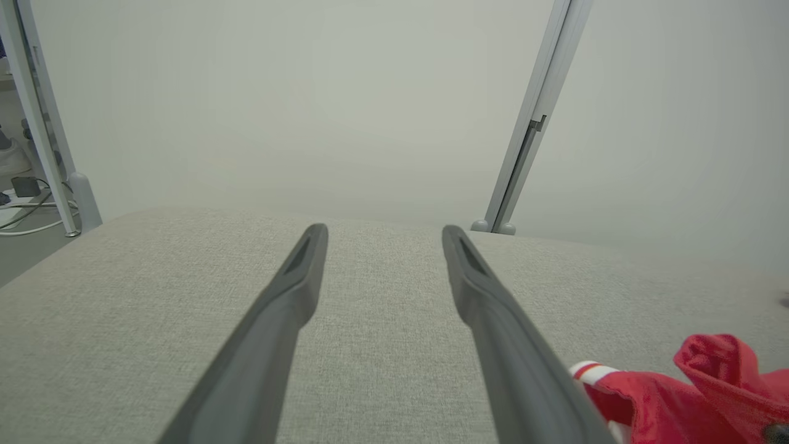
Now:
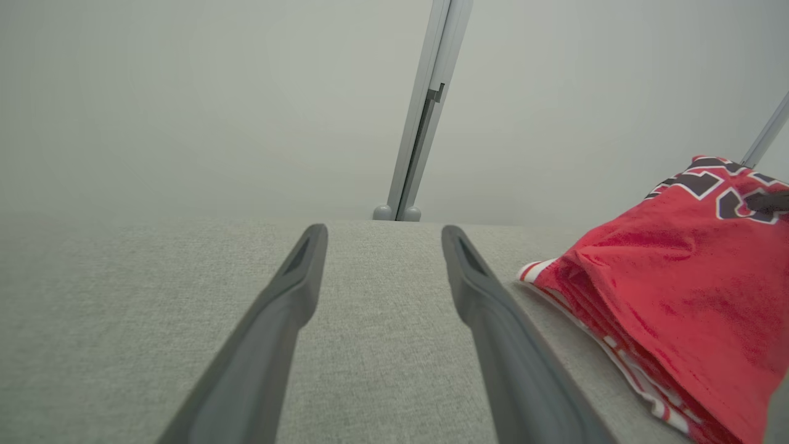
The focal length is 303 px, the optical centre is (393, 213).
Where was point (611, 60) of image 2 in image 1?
[721, 91]
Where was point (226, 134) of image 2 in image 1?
[364, 155]
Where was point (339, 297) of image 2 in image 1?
hidden
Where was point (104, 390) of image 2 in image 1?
[354, 304]
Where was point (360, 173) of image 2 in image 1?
[464, 190]
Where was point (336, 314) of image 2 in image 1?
hidden
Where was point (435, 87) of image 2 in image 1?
[537, 118]
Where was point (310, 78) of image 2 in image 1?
[433, 113]
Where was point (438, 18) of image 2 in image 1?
[545, 61]
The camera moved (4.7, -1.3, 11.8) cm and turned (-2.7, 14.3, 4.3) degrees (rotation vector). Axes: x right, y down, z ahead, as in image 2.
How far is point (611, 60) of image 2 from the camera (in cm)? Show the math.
Same point in image 1: (721, 91)
Lens distortion: too large to triangulate
Depth ≈ 62.5 cm
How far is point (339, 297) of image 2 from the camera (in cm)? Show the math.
Same point in image 1: hidden, so can't triangulate
Depth ≈ 22.6 cm
